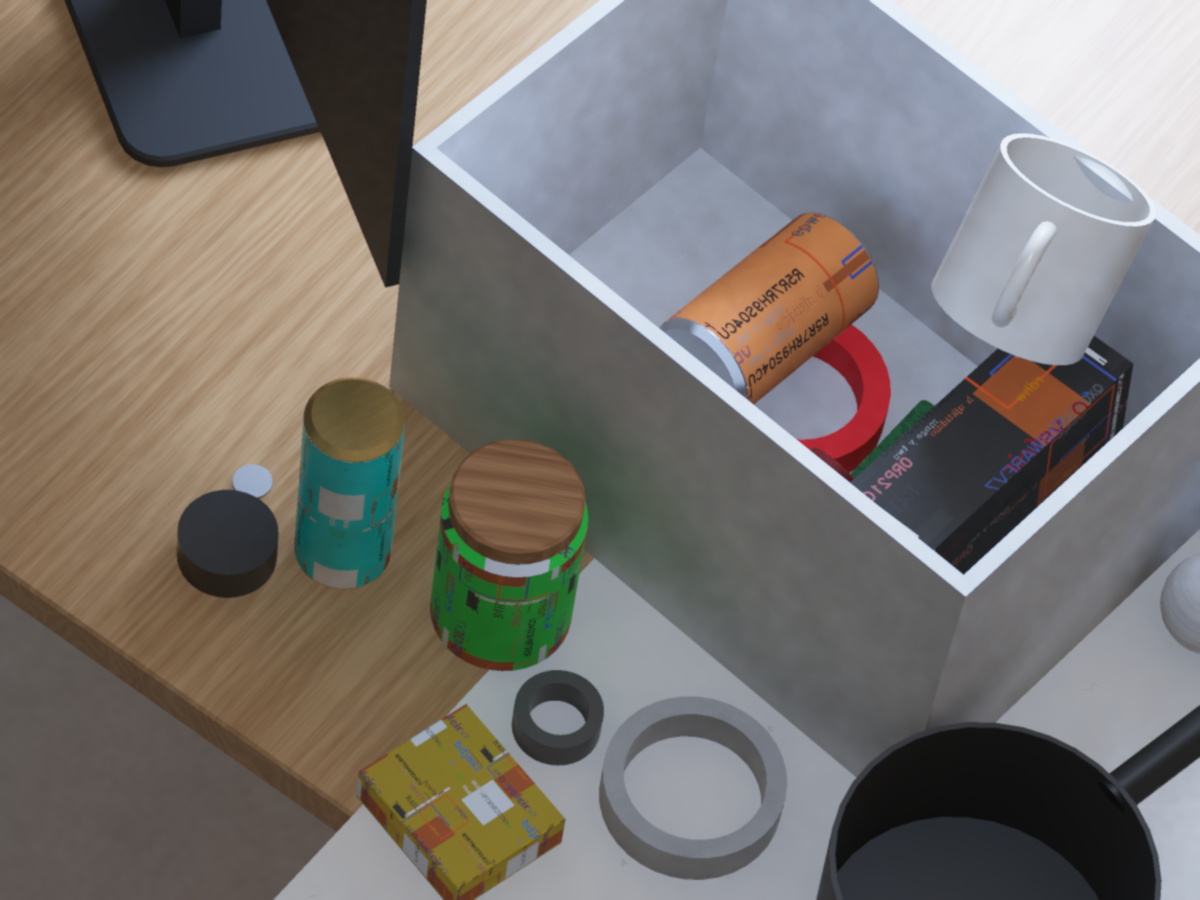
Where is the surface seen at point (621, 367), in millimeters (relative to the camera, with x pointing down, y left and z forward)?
(-43, -11, 2332)

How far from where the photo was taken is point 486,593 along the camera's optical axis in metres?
2.37

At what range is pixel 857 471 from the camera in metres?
2.48

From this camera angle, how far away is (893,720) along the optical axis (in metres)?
2.35

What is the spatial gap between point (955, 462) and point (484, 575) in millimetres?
253

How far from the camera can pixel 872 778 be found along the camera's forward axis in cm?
232.5

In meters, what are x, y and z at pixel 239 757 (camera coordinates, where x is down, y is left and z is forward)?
(0.164, 0.193, 2.415)

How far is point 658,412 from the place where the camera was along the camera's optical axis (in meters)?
2.33

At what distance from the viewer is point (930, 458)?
236.5 cm

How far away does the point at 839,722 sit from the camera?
94.30 inches

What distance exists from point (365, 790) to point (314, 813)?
5.0cm

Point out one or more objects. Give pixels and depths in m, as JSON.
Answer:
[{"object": "cylinder", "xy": [227, 543], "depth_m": 2.436}, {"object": "jar", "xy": [508, 555], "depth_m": 2.337}]

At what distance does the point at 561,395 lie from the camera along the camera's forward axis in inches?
94.31

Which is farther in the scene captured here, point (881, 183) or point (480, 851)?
point (881, 183)

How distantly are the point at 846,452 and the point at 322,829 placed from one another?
91.9 centimetres

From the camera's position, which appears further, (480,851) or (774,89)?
(774,89)

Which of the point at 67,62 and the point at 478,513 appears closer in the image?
the point at 478,513

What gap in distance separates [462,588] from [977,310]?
0.31 metres
